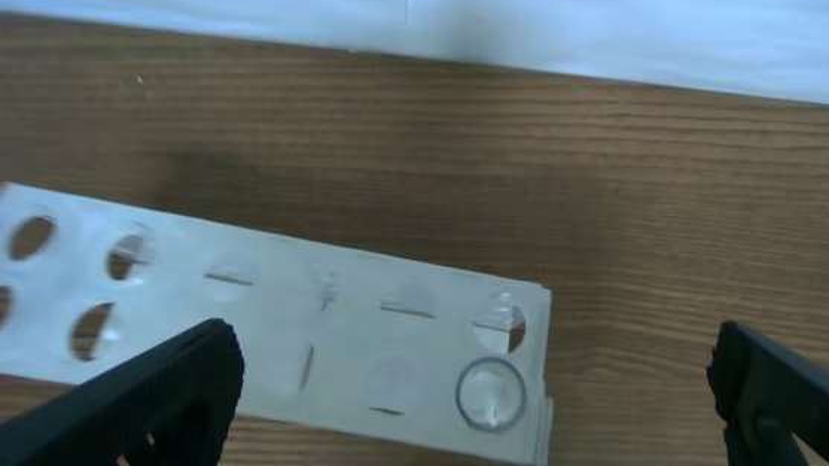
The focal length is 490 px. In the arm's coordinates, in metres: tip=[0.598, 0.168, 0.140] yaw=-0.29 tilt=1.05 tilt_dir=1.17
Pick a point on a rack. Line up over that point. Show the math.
Rack: pixel (268, 332)
Going straight down, the gripper lands at: (457, 377)
Offset right in the picture ≈ -0.061 m
Offset up in the picture ≈ 0.011 m
Picture right, in the arm's axes = (cos(yaw), sin(yaw)) = (cos(-0.29), sin(-0.29)) = (0.958, -0.286)
Picture up, in the arm's axes = (-sin(yaw), cos(yaw)) = (0.286, 0.958)
Move = offset right × picture right + offset up × picture up = -0.061 × (0.958, -0.286) + 0.011 × (0.286, 0.958) = (-0.055, 0.028) m
Target = tip + move = (0.598, 0.168) + (-0.055, 0.028) = (0.543, 0.196) m
Length of the move = √((-0.055)² + 0.028²) = 0.062 m
Lined up before moving (within 0.02 m)? 0.062 ≥ 0.02, so no
